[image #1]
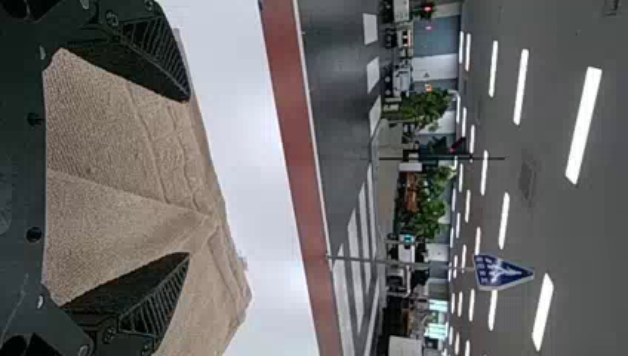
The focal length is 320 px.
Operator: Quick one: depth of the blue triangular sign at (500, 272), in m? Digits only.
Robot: 3.02
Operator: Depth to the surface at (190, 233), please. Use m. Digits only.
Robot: 0.29
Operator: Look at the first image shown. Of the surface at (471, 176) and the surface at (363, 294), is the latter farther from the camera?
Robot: no
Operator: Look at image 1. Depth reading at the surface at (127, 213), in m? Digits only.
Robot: 0.23
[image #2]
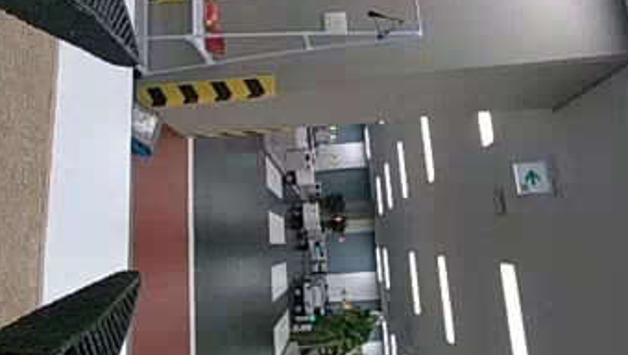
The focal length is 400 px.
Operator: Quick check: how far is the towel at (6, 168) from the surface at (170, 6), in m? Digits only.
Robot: 2.31
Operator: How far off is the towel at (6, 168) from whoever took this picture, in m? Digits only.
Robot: 0.31
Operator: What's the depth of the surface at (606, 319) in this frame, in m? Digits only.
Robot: 2.53
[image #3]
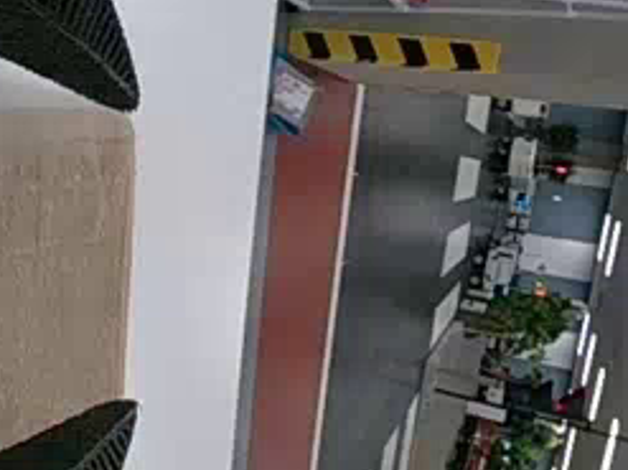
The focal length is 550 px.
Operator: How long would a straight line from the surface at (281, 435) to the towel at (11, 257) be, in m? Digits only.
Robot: 2.80
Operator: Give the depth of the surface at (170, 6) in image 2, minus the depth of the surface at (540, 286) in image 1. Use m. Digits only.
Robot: -2.23
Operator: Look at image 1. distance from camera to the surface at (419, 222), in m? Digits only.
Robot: 10.87
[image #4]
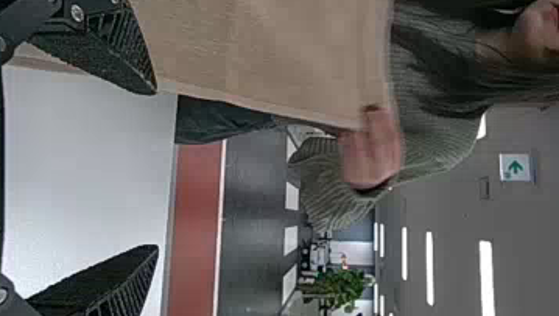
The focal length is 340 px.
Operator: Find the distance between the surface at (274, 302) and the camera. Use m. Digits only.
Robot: 5.67
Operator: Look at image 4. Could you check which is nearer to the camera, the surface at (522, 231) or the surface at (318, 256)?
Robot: surface at (522, 231)
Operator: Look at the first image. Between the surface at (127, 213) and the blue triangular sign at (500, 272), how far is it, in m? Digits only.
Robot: 3.49
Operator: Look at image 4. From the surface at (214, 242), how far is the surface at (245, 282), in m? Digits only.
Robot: 1.23
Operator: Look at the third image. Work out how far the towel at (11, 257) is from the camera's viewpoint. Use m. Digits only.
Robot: 0.27
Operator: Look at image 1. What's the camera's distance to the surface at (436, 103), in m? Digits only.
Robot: 9.10
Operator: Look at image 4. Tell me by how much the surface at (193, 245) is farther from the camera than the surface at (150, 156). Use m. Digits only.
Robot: 2.10
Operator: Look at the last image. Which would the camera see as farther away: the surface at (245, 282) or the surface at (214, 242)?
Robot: surface at (245, 282)
